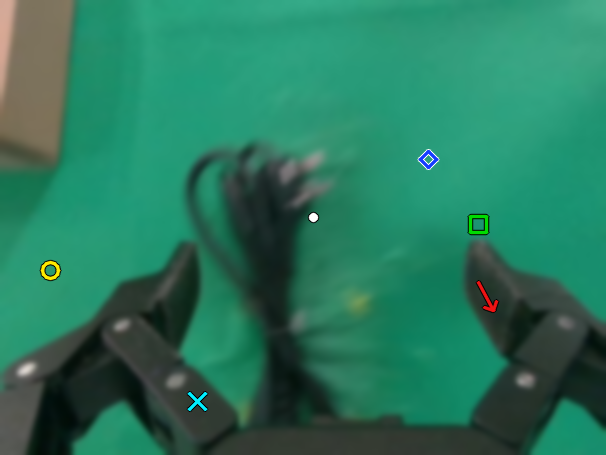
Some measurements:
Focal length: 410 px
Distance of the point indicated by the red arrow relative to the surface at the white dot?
~11.6 cm

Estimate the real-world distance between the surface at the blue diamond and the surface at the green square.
~4.2 cm

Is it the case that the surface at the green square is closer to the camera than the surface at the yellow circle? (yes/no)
yes

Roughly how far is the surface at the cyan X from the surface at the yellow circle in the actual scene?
~24.0 cm

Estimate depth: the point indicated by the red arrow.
~13.1 cm

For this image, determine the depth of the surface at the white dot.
~22.7 cm

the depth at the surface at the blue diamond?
~21.4 cm

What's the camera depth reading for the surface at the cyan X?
~8.0 cm

